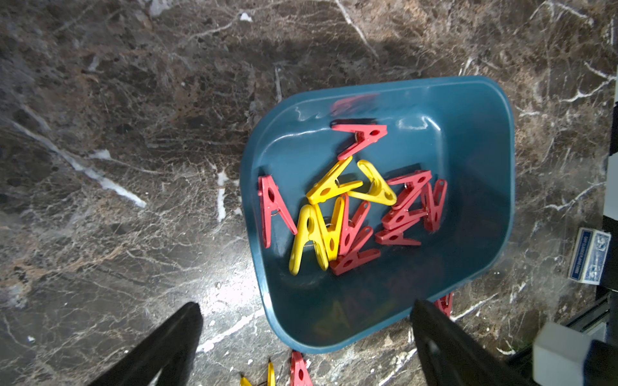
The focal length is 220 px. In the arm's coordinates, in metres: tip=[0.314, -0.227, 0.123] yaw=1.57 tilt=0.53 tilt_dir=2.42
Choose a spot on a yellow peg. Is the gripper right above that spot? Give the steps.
Yellow peg: pixel (307, 227)
Where the gripper would land: (264, 244)
Offset right in the image: about 0.041 m
Offset up in the image: about 0.008 m
Image right, in the arm's axes = (cos(yaw), sin(yaw)) = (cos(1.57), sin(1.57)) = (0.001, 1.000)
Image up, in the arm's axes = (-sin(yaw), cos(yaw)) = (-1.000, 0.001)
Move = offset right * image right + offset up * image up = 0.041 * (0.001, 1.000) + 0.008 * (-1.000, 0.001) = (-0.008, 0.041) m
Target = tip + move = (0.314, -0.227) + (-0.008, 0.041) = (0.306, -0.186) m
Length of the move = sqrt((-0.008)^2 + 0.041^2) = 0.042 m
Lined up (within 0.02 m)? 0.042 >= 0.02, so no
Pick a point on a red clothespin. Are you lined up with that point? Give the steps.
Red clothespin: pixel (271, 201)
Where the gripper would land: (264, 244)
Offset right in the image: about 0.006 m
Offset up in the image: about 0.033 m
Image right, in the arm's axes = (cos(yaw), sin(yaw)) = (cos(1.57), sin(1.57)) = (0.001, 1.000)
Image up, in the arm's axes = (-sin(yaw), cos(yaw)) = (-1.000, 0.001)
Move = offset right * image right + offset up * image up = 0.006 * (0.001, 1.000) + 0.033 * (-1.000, 0.001) = (-0.033, 0.006) m
Target = tip + move = (0.314, -0.227) + (-0.033, 0.006) = (0.281, -0.221) m
Length of the move = sqrt((-0.033)^2 + 0.006^2) = 0.034 m
Lined up (within 0.02 m)? 0.034 >= 0.02, so no
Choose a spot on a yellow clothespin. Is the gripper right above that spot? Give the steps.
Yellow clothespin: pixel (327, 189)
Where the gripper would land: (264, 244)
Offset right in the image: about 0.059 m
Offset up in the image: about 0.040 m
Image right, in the arm's axes = (cos(yaw), sin(yaw)) = (cos(1.57), sin(1.57)) = (0.001, 1.000)
Image up, in the arm's axes = (-sin(yaw), cos(yaw)) = (-1.000, 0.001)
Move = offset right * image right + offset up * image up = 0.059 * (0.001, 1.000) + 0.040 * (-1.000, 0.001) = (-0.040, 0.059) m
Target = tip + move = (0.314, -0.227) + (-0.040, 0.059) = (0.274, -0.168) m
Length of the move = sqrt((-0.040)^2 + 0.059^2) = 0.071 m
Lined up (within 0.02 m)? 0.071 >= 0.02, so no
